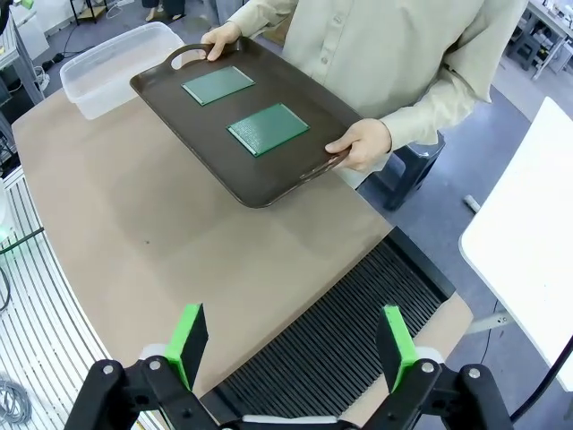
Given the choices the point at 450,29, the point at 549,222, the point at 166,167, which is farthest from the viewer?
the point at 549,222

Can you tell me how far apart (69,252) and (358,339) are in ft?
1.95

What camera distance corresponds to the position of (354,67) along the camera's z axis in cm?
55.3

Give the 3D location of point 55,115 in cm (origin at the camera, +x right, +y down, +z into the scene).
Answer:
(-64.6, -29.6, 70.3)

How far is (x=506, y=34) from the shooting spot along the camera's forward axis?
1.279 feet

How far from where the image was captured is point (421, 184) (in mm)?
1741

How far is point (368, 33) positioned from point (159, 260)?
56.6 centimetres

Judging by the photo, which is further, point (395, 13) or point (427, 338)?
point (427, 338)

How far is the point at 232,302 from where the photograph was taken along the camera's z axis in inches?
22.28

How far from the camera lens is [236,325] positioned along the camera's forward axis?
1.802ft

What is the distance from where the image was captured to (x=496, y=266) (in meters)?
0.66

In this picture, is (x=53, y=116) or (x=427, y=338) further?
(x=53, y=116)

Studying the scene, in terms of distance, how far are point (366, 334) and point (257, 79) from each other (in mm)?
528

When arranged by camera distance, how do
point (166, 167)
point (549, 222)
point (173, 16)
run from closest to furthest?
point (166, 167) < point (549, 222) < point (173, 16)

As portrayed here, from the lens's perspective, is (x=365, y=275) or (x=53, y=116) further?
(x=53, y=116)

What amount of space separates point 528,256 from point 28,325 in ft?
4.28

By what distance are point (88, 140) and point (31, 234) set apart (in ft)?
0.98

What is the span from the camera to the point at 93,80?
2.515ft

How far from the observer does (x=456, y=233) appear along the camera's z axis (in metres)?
1.72

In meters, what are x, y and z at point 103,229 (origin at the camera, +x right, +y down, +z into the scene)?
(-0.377, 0.017, 0.592)

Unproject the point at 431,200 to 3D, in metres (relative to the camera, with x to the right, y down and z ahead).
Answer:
(0.854, -0.126, 1.791)

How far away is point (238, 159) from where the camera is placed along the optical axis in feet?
1.60

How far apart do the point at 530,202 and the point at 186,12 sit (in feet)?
9.45
